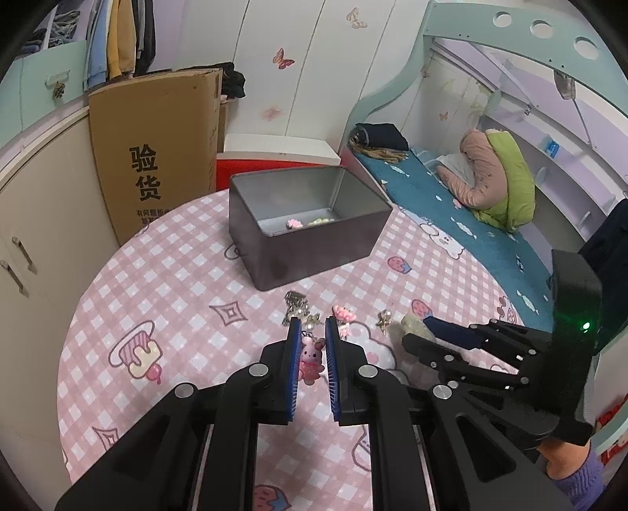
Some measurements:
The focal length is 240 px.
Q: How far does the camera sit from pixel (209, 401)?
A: 2.6 inches
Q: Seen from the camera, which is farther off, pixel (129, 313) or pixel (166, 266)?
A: pixel (166, 266)
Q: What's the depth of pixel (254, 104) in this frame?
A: 46.1 inches
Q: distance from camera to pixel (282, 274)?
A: 8.3 inches
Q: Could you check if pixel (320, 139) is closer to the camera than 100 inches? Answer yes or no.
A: yes
